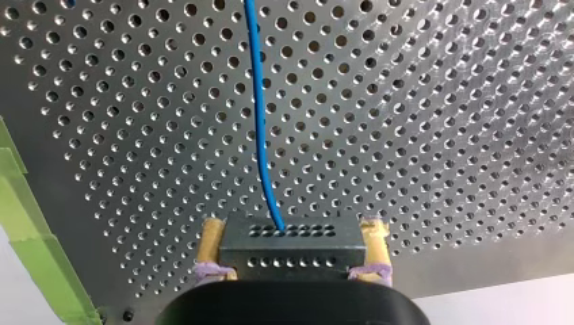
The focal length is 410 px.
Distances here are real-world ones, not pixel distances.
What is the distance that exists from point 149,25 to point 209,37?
4.1cm

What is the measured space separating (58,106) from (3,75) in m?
0.042

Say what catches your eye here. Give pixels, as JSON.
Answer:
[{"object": "cable", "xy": [261, 115]}, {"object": "dark perforated connector", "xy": [291, 248]}]

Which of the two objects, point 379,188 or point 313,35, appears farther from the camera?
point 379,188

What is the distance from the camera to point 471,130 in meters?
0.339

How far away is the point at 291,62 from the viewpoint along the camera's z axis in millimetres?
304

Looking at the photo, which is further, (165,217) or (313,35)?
(165,217)

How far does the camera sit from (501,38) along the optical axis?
30.3 centimetres

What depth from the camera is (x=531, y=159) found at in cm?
35.5

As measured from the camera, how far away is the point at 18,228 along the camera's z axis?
1.206 ft

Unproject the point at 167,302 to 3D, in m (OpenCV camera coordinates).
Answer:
(-0.125, 0.133, 0.422)

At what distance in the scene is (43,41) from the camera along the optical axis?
0.288m

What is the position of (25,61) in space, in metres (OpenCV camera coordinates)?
(-0.190, -0.081, 0.294)

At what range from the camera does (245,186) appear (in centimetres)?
35.6

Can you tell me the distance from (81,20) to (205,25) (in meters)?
0.084

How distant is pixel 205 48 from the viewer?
297 mm

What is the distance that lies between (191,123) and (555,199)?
0.336m
